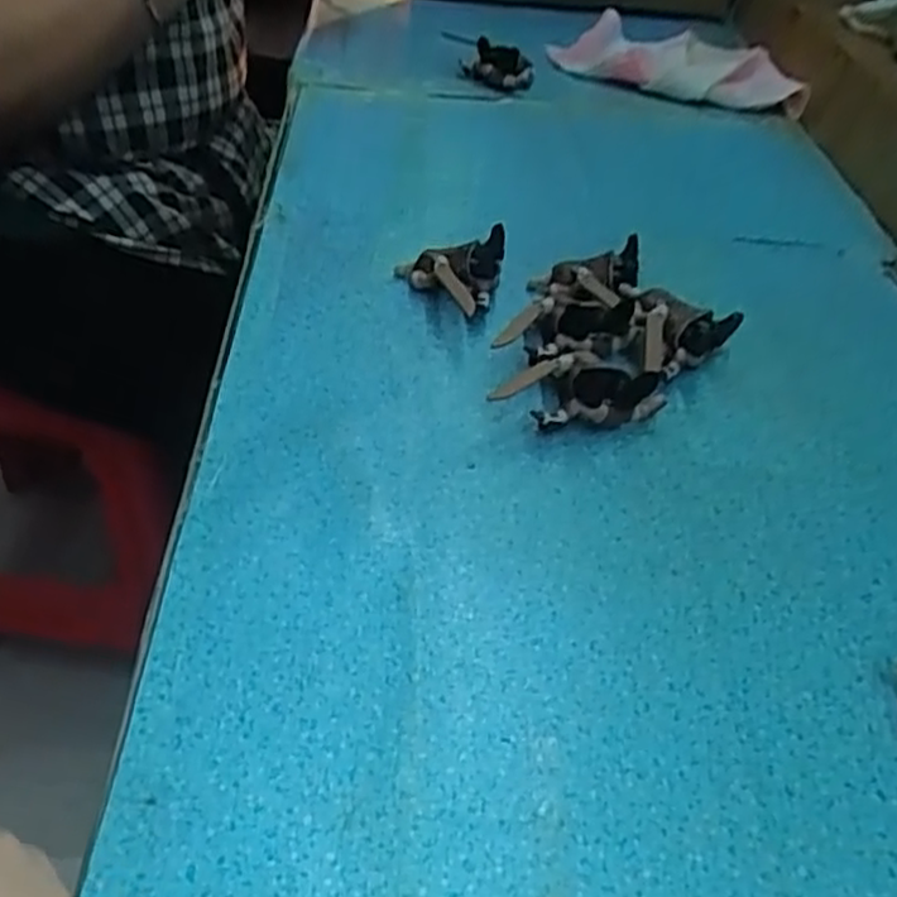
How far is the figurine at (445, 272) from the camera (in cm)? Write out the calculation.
Endpoints: (394, 270), (501, 270)
Actual size ≈ 5.9 cm
Size in pixels = 501 - 394 = 107 px
Focal length ≈ 860 px
Depth = focal length * actual size / size in pixels = 860 * 5.9 / 107 = 47.4 cm
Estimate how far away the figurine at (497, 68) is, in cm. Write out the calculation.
Endpoints: (463, 62), (527, 89)
Actual size ≈ 5.5 cm
Size in pixels = sqrt((527 - 463)^2 + (89 - 62)^2) = 69 px
Depth = focal length * actual size / size in pixels = 860 * 5.5 / 69 = 68.6 cm
